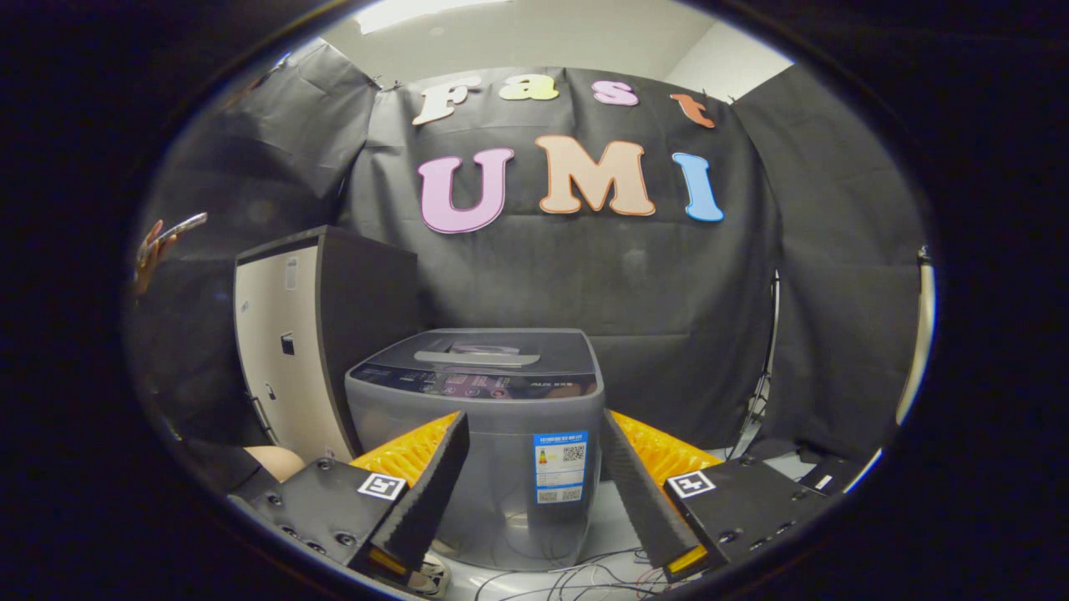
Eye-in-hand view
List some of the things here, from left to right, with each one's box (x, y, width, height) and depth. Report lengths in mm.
- gray washing machine: [346, 329, 259, 241], 295 mm
- purple letter U: [418, 148, 96, 86], 719 mm
- blue letter I: [672, 153, 52, 69], 705 mm

